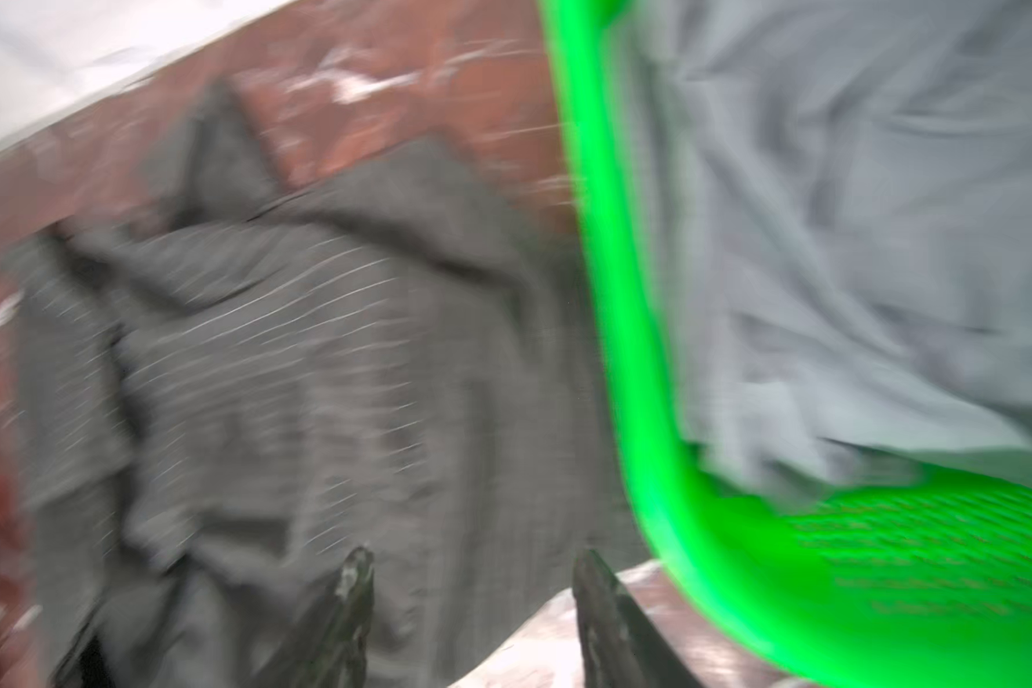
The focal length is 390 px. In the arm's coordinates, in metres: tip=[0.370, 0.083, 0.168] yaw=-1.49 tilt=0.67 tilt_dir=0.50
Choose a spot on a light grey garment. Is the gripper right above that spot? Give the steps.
Light grey garment: at (829, 233)
Going straight down, the gripper lands at: (542, 465)
Error right in the picture ≈ 0.132 m
Error up in the picture ≈ 0.102 m
Picture right, in the arm's axes = (cos(yaw), sin(yaw)) = (cos(-1.49), sin(-1.49)) = (0.081, -0.997)
Picture up, in the arm's axes = (-sin(yaw), cos(yaw)) = (0.997, 0.081)
Move = error right × picture right + error up × picture up = 0.132 × (0.081, -0.997) + 0.102 × (0.997, 0.081) = (0.112, -0.123) m
Target = tip + move = (0.370, 0.083) + (0.112, -0.123) = (0.482, -0.040) m
Distance to move = √(0.112² + (-0.123)²) = 0.166 m
Lined up (within 0.02 m)? 0.166 ≥ 0.02, so no
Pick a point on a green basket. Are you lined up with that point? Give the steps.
Green basket: at (619, 294)
Going straight down, the gripper lands at: (542, 465)
Error right in the picture ≈ 0.042 m
Error up in the picture ≈ 0.073 m
Picture right, in the arm's axes = (cos(yaw), sin(yaw)) = (cos(-1.49), sin(-1.49)) = (0.081, -0.997)
Picture up, in the arm's axes = (-sin(yaw), cos(yaw)) = (0.997, 0.081)
Move = error right × picture right + error up × picture up = 0.042 × (0.081, -0.997) + 0.073 × (0.997, 0.081) = (0.076, -0.036) m
Target = tip + move = (0.370, 0.083) + (0.076, -0.036) = (0.446, 0.047) m
Distance to move = √(0.076² + (-0.036)²) = 0.084 m
Lined up (within 0.02 m)? 0.084 ≥ 0.02, so no
